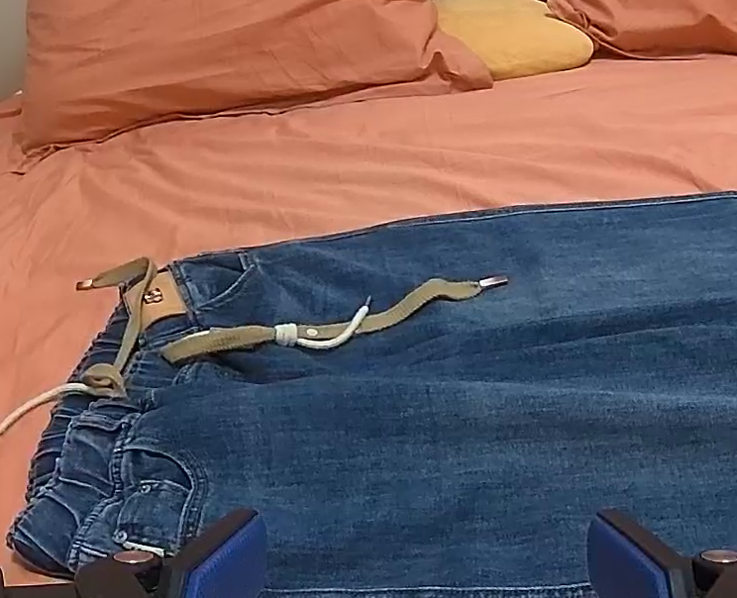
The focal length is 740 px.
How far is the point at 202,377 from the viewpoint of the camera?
51.0cm

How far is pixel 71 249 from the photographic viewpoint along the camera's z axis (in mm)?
770

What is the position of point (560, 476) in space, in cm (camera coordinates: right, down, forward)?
(11.0, 10.2, 40.3)

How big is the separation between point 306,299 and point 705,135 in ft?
1.714

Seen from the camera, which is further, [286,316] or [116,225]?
[116,225]

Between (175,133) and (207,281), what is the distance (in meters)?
0.461

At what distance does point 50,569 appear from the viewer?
40.6 centimetres

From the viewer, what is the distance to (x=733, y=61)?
0.947m

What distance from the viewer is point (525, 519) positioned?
1.261 feet

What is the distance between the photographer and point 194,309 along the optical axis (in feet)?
1.892

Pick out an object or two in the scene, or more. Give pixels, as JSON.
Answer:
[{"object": "white string", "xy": [26, 407]}]

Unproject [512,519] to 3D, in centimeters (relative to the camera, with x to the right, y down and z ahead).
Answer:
(7.9, 12.1, 38.5)

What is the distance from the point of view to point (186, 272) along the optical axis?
2.060 feet

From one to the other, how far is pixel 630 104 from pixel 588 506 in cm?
63.2

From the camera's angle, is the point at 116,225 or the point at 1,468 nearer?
the point at 1,468

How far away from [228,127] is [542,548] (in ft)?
2.509

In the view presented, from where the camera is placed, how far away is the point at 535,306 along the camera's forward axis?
53.9cm

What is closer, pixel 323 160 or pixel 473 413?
pixel 473 413
